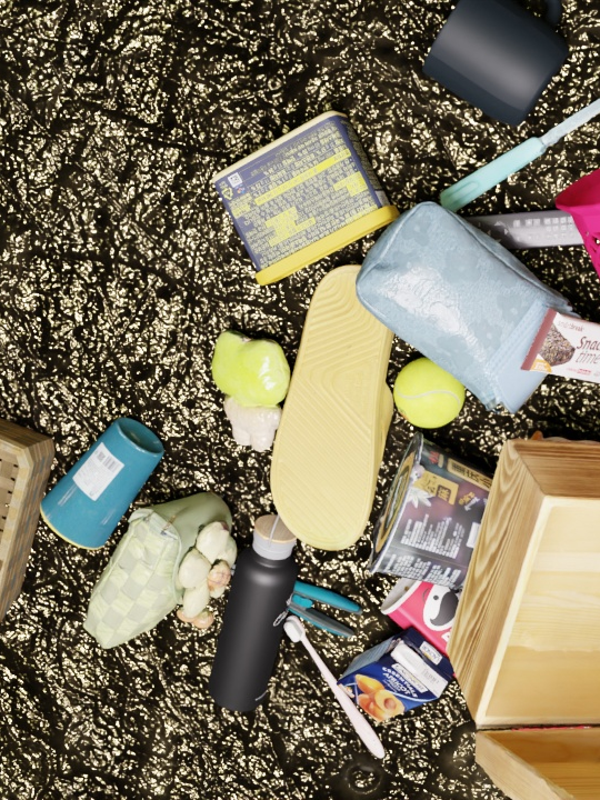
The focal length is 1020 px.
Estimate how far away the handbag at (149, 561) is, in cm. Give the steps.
Edges: (206, 492), (101, 647)
Physical span ≈ 18.6 cm
Apparent span = sqrt((206 - 101)^2 + (647 - 492)^2) = 187 px
Distance from the camera = focal length * physical span / apparent span = 1020 * 18.6 / 187 = 101.5 cm
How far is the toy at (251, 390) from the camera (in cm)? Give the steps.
Edges: (257, 338), (257, 451)
Physical span ≈ 10.9 cm
Apparent span = 451 - 338 = 113 px
Distance from the camera = focal length * physical span / apparent span = 1020 * 10.9 / 113 = 98.4 cm
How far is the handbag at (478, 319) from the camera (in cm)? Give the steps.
Edges: (374, 244), (545, 378)
Physical span ≈ 18.9 cm
Apparent span = sqrt((545 - 374)^2 + (378 - 244)^2) = 217 px
Distance from the camera = focal length * physical span / apparent span = 1020 * 18.9 / 217 = 88.8 cm
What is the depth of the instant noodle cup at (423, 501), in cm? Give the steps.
Edges: (420, 432), (378, 573)
Physical span ≈ 13.4 cm
Apparent span = sqrt((420 - 378)^2 + (573 - 432)^2) = 147 px
Distance from the camera = focal length * physical span / apparent span = 1020 * 13.4 / 147 = 93.0 cm
